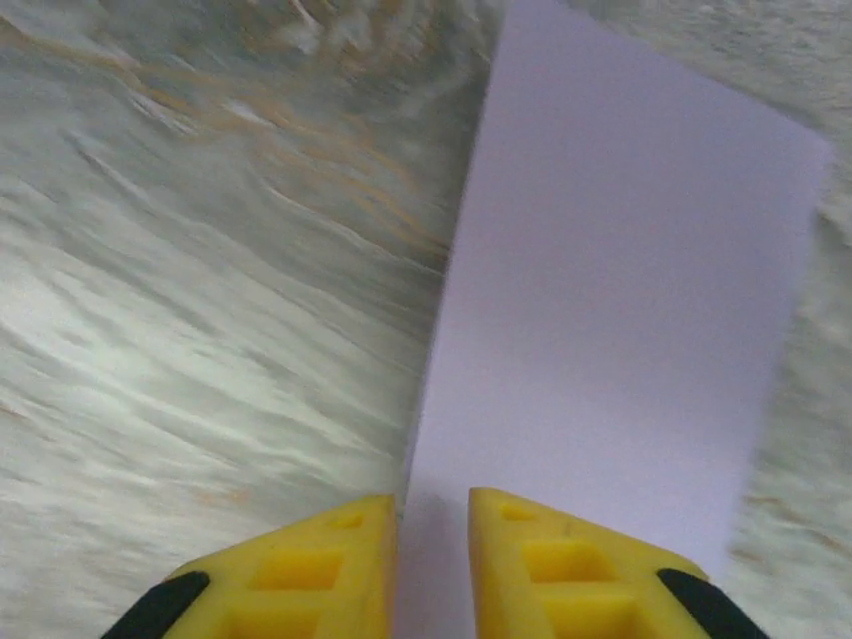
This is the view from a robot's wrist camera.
[INFO] TCP centering move for the paper at 626,333: right: 2.0 inches and up: 0.5 inches
[INFO] the paper at 626,333 forward offset from the gripper tips along the approach axis: 1.9 inches
